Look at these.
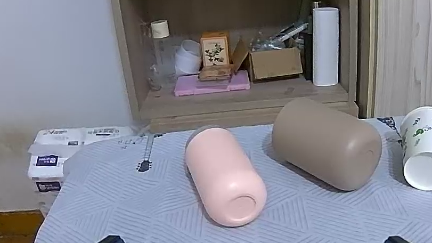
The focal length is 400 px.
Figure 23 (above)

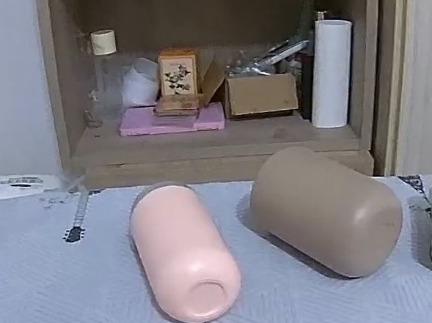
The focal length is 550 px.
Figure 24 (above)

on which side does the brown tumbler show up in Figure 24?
right
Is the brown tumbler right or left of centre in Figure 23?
right
